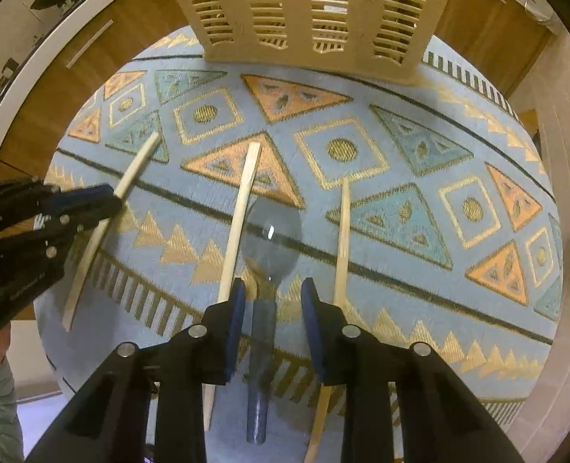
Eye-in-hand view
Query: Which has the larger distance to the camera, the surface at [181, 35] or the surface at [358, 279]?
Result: surface at [181, 35]
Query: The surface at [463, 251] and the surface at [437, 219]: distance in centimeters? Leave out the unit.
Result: 2.9
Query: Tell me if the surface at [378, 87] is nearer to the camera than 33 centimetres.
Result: yes
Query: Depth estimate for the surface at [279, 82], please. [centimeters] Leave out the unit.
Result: 15.5
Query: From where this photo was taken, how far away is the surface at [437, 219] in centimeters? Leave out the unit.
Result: 12.9
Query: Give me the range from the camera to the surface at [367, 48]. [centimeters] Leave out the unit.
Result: 12.2
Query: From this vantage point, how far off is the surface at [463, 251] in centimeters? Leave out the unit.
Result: 12.4
